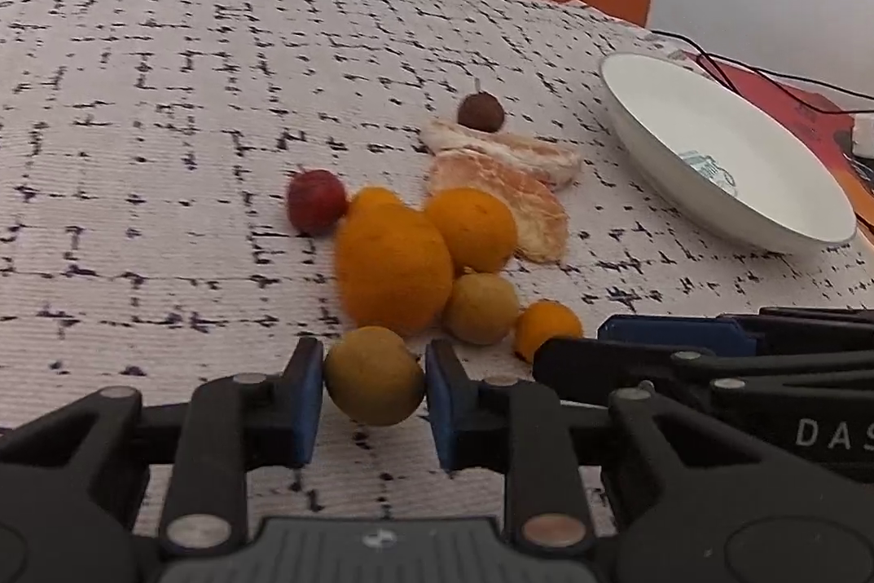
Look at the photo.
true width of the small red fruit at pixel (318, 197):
2.3 centimetres
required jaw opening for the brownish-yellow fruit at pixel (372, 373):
2.3 centimetres
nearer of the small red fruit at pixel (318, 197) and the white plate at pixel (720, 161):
The small red fruit
